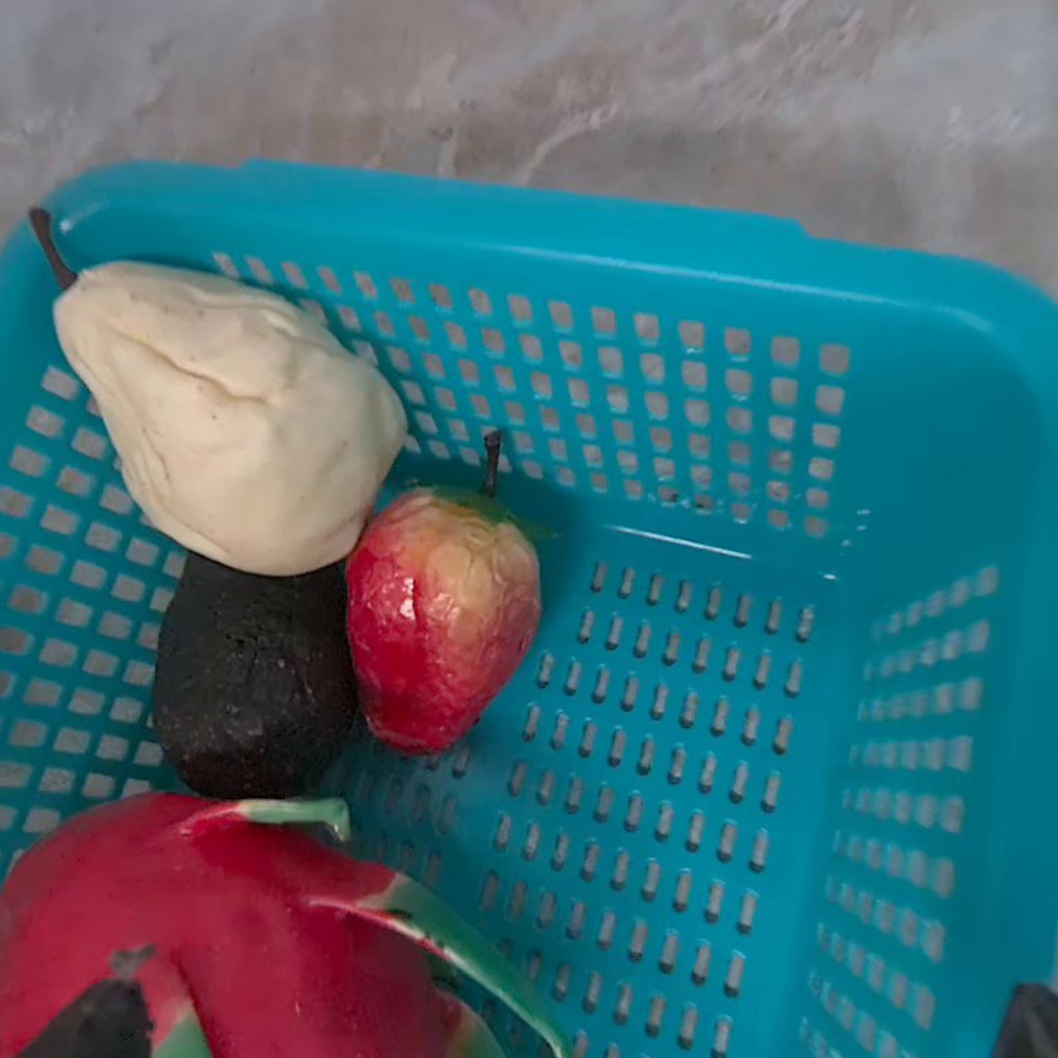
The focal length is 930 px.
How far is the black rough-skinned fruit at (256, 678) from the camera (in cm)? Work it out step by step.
Physical size ≈ 5.2 cm
Edges: (156, 672), (356, 685)
Size in pixels = √((356 − 156)² + (685 − 672)²) = 200 px
Distance from the camera = focal length × physical size / size in pixels = 930 × 5.2 / 200 = 24.2 cm
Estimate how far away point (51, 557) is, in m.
0.251
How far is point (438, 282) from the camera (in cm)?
21.2
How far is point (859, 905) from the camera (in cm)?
20.9
